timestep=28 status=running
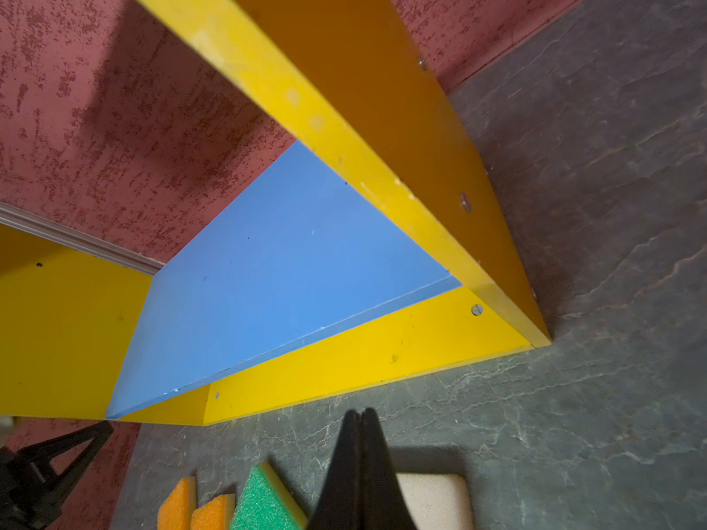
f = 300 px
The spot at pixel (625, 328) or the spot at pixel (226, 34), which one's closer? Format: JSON {"estimate": "spot at pixel (226, 34)"}
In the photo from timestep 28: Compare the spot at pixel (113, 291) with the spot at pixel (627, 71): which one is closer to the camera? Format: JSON {"estimate": "spot at pixel (627, 71)"}
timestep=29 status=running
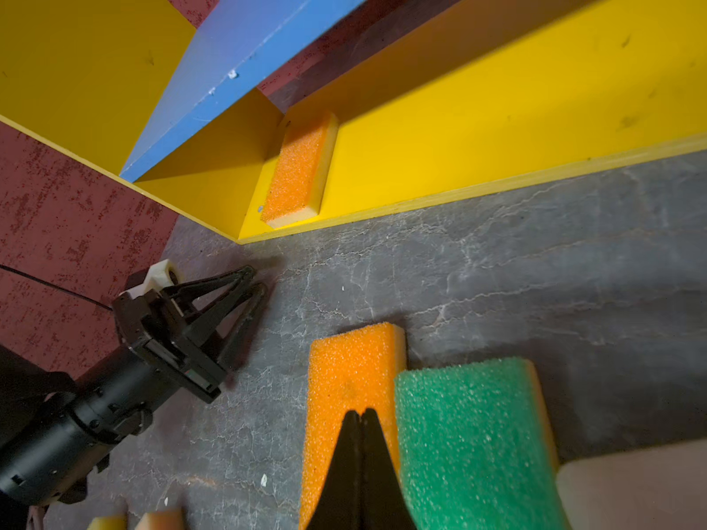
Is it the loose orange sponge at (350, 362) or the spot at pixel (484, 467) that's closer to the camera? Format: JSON {"estimate": "spot at pixel (484, 467)"}
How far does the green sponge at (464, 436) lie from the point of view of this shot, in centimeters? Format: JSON {"estimate_cm": 14.2}
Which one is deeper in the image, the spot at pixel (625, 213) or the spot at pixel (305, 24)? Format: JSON {"estimate": "spot at pixel (625, 213)"}
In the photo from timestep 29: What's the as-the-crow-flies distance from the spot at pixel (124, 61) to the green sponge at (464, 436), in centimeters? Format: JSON {"estimate_cm": 41.6}
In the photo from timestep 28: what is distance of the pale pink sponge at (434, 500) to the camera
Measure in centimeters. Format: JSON {"estimate_cm": 21.1}
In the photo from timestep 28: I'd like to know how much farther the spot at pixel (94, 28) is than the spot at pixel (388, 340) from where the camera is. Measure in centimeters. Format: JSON {"estimate_cm": 5.3}
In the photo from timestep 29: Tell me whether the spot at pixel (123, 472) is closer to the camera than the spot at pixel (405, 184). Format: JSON {"estimate": false}
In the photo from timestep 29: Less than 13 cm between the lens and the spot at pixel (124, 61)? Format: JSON {"estimate": false}
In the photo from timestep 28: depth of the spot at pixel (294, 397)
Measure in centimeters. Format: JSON {"estimate_cm": 36.9}
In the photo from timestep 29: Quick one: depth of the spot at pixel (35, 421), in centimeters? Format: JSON {"estimate_cm": 20.6}
